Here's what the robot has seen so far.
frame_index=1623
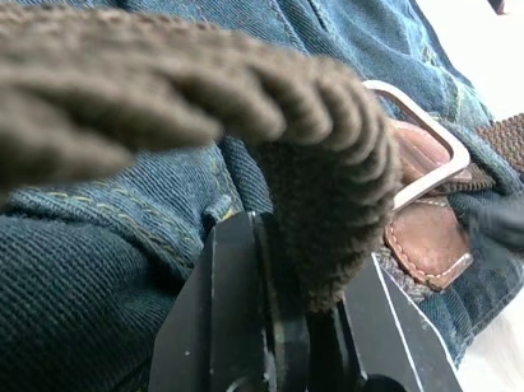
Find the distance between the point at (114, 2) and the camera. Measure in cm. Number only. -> 13.5
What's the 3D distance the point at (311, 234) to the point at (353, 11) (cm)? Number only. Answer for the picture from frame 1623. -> 24.1
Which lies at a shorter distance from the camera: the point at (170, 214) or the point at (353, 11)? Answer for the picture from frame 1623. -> point at (170, 214)
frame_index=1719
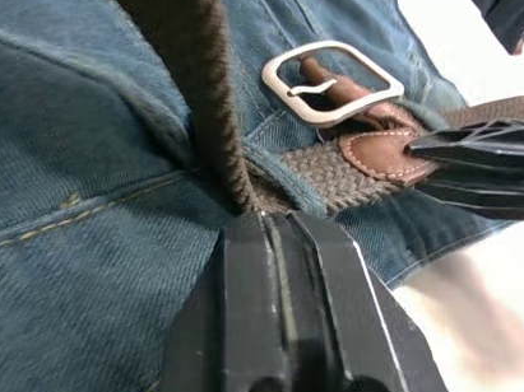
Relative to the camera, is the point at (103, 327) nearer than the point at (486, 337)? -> Yep.
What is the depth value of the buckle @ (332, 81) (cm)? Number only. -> 20.0
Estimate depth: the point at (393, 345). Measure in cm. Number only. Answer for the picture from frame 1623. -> 6.1
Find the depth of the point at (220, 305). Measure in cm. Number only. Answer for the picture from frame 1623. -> 6.6
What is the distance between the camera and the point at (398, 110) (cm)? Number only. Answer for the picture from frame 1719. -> 21.3
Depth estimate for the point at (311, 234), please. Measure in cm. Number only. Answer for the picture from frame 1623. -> 6.1
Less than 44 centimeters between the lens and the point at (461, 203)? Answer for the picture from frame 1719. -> Yep.
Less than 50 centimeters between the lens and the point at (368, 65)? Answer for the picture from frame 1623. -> Yep.
